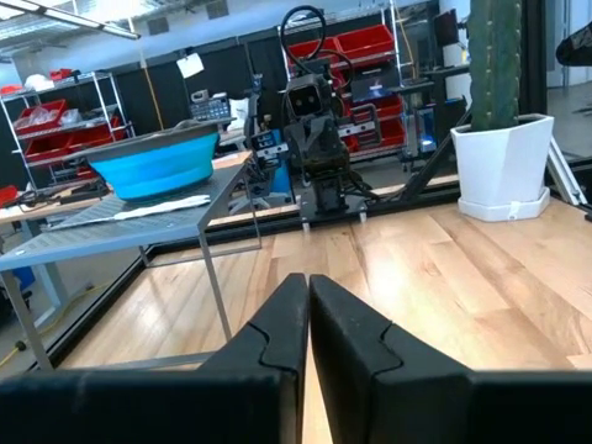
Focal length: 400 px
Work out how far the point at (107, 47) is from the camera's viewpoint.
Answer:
4.410 meters
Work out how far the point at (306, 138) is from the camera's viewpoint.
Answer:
0.551 meters
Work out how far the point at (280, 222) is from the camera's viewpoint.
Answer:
0.780 meters
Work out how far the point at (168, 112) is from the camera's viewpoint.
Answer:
4.477 meters
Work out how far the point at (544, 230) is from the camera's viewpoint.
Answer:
0.572 meters
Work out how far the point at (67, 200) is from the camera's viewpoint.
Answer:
2.105 meters
